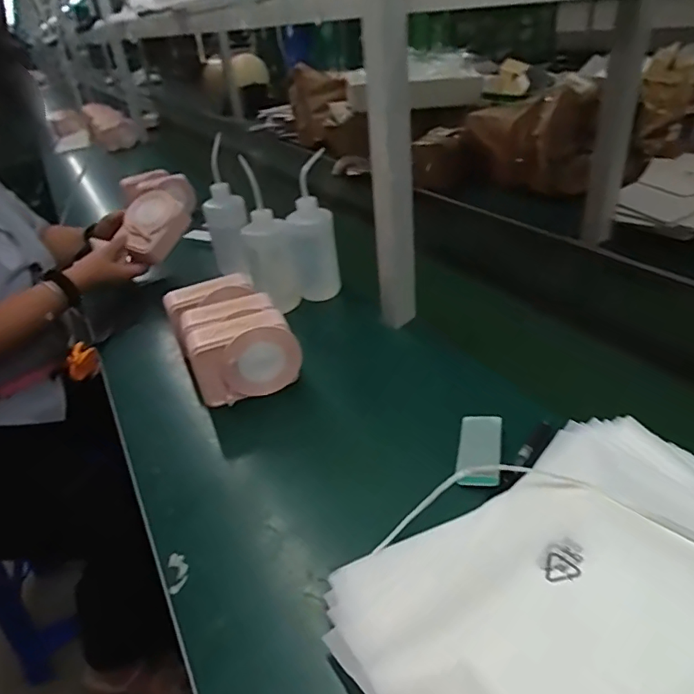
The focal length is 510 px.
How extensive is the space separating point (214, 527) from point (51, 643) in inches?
33.07

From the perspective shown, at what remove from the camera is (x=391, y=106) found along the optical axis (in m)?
0.611

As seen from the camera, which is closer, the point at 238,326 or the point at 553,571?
the point at 553,571

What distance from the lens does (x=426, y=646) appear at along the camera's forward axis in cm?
35.8

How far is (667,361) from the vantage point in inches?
32.52

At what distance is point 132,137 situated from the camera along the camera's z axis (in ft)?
6.853

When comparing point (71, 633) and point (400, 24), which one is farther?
point (71, 633)

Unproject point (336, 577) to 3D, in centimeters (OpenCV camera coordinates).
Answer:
(-0.9, 19.9, 44.3)

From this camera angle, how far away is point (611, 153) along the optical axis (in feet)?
2.824

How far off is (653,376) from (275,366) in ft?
2.026

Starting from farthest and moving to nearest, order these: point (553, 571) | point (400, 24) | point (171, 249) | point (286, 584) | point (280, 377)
1. point (171, 249)
2. point (280, 377)
3. point (400, 24)
4. point (286, 584)
5. point (553, 571)

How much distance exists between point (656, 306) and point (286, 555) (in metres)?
0.704

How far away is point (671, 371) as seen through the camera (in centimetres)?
82.5

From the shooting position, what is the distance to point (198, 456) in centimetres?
59.8

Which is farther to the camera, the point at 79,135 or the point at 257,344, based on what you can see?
the point at 79,135

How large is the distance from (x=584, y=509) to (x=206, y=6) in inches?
47.13

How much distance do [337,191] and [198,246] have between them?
0.587 metres

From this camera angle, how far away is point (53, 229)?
3.496ft

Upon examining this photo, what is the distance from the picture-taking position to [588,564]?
1.233 ft

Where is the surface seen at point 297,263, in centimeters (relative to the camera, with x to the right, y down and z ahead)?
(-7.9, -13.3, 81.8)

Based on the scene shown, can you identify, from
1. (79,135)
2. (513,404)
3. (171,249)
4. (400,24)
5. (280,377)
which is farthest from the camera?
(79,135)

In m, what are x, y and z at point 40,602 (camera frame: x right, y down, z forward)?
(-0.761, 0.634, 1.277)

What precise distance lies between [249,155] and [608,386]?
1.646 metres
